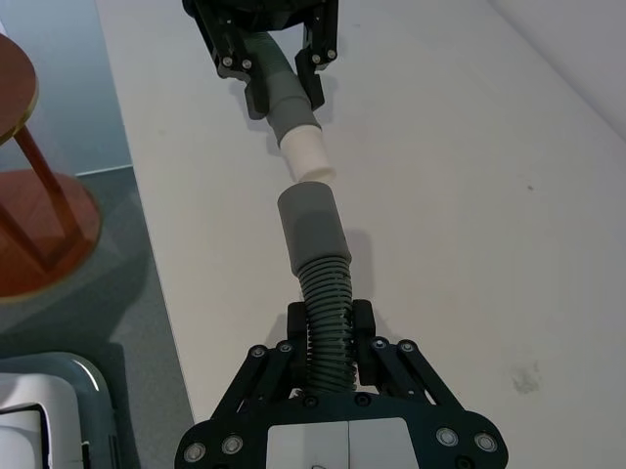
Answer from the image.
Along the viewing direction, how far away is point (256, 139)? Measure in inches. 12.2
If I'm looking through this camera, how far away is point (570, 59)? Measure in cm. 43.5
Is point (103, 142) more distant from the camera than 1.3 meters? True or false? False.
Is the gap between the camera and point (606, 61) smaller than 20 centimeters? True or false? False.
